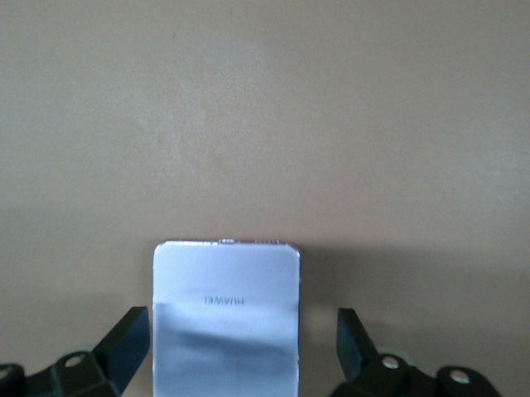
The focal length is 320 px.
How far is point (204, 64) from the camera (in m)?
0.18
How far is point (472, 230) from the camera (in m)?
0.18
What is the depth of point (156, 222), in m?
0.18
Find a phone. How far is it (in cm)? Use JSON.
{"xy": [227, 294], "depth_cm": 14.9}
